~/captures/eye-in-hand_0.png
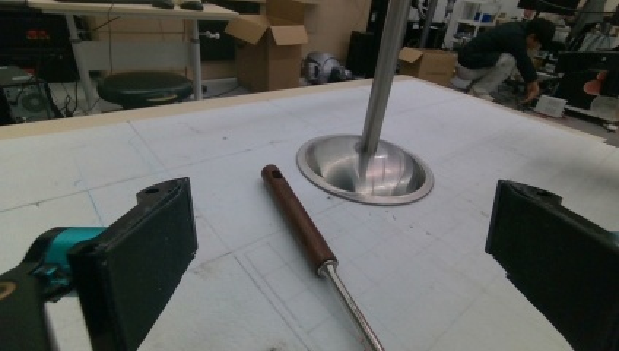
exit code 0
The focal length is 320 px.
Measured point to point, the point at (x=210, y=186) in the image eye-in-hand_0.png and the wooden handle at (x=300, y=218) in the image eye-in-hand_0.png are 0.097 m apart.
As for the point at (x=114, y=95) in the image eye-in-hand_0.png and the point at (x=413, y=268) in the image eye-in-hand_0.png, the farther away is the point at (x=114, y=95) in the image eye-in-hand_0.png.
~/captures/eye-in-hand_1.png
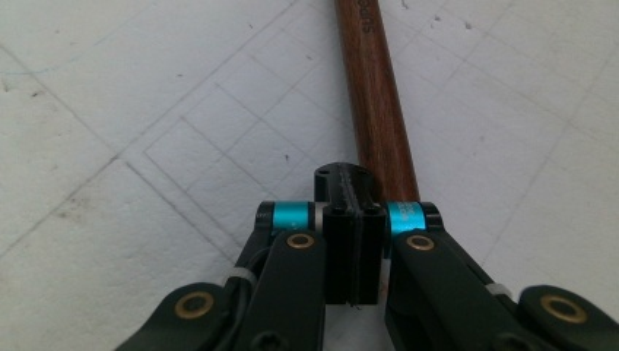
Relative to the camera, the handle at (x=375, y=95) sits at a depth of 0.095 m.
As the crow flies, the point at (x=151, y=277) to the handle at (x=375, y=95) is 0.091 m.
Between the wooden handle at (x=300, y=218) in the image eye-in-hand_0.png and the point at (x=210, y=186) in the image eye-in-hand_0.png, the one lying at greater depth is the point at (x=210, y=186) in the image eye-in-hand_0.png.
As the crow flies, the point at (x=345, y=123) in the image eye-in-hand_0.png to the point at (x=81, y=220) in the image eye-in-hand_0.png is 0.326 m.
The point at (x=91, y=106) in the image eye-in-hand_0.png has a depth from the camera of 1.637 m.
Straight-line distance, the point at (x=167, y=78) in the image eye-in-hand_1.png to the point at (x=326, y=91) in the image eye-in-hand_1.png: 0.066 m.
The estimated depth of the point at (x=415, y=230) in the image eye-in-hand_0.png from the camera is 0.263 m.
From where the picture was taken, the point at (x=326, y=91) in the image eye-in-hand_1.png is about 0.129 m away.
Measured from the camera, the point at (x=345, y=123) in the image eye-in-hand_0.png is 0.449 m away.
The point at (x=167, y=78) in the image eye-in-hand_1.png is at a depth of 0.131 m.
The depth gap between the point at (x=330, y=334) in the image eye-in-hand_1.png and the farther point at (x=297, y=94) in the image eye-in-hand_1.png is 0.031 m.
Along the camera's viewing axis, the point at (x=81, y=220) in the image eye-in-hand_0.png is 0.229 m out.
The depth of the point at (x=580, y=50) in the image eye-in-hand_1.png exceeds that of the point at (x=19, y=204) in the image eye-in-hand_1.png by 0.028 m.
